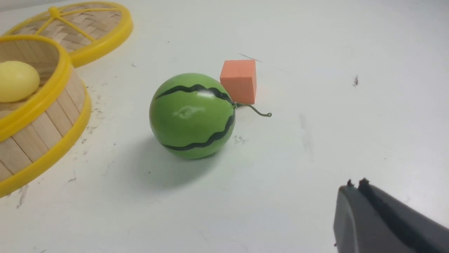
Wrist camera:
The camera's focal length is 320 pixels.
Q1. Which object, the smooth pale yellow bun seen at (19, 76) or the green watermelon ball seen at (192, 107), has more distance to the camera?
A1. It's the smooth pale yellow bun.

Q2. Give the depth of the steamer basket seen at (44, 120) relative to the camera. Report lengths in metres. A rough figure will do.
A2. Roughly 0.30 m.

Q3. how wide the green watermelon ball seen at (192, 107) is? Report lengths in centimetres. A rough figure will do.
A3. 7 cm

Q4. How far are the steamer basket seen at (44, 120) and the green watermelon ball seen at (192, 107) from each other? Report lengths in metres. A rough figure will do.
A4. Approximately 0.15 m.

